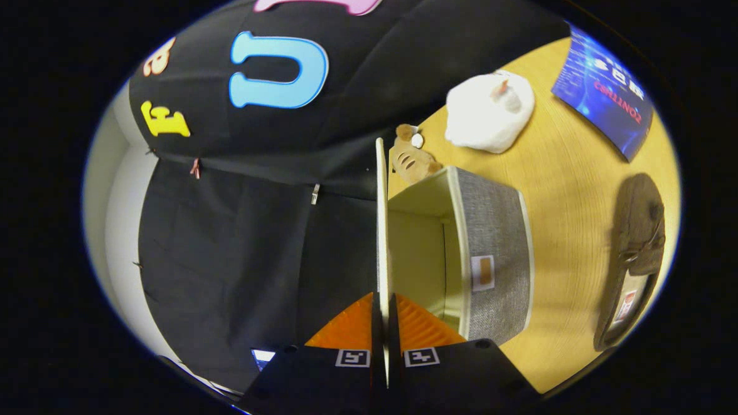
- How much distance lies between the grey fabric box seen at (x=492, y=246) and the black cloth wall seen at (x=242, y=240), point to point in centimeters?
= 101.6
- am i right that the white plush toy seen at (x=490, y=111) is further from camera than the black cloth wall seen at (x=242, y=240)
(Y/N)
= N.
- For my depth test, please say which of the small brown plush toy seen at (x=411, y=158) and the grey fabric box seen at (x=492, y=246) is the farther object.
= small brown plush toy
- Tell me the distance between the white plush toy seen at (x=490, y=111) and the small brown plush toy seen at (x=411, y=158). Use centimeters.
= 29.3
